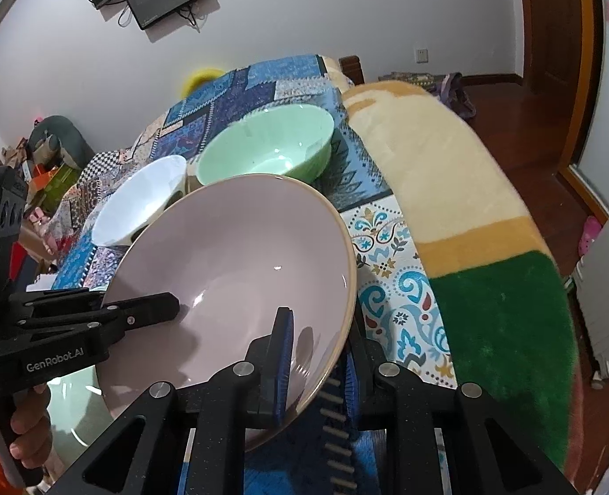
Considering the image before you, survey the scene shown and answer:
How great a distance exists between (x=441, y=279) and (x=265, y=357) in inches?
4.58

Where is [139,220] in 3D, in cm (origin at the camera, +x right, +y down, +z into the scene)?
(-22.0, -3.6, 31.6)

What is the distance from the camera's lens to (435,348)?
12.8 centimetres

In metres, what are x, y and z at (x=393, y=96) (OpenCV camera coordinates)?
(0.096, -0.166, 0.254)

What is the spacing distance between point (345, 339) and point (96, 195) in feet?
3.712

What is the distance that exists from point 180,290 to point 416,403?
0.164 metres

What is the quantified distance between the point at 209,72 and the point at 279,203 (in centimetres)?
148.4

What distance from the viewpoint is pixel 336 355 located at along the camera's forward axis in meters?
0.086

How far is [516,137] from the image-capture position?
1029mm

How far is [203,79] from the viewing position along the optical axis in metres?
1.221

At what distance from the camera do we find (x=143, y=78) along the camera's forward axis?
1134 mm

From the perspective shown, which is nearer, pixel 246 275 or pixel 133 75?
pixel 246 275

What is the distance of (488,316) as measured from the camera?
12.6cm

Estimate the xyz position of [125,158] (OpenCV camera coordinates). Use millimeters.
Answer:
(-690, -345, 845)

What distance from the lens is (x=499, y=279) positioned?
0.440 feet

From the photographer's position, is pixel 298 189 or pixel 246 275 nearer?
pixel 298 189

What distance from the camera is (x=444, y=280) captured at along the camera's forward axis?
14.8cm

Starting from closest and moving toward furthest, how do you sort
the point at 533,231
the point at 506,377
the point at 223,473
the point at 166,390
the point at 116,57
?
the point at 223,473 → the point at 166,390 → the point at 506,377 → the point at 533,231 → the point at 116,57

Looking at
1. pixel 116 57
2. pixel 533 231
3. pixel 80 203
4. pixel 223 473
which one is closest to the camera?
pixel 223 473

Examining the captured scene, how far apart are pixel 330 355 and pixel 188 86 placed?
5.308 feet

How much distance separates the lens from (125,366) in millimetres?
124

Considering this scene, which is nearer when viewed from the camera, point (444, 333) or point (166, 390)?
point (166, 390)

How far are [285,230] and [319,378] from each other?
9.2 centimetres
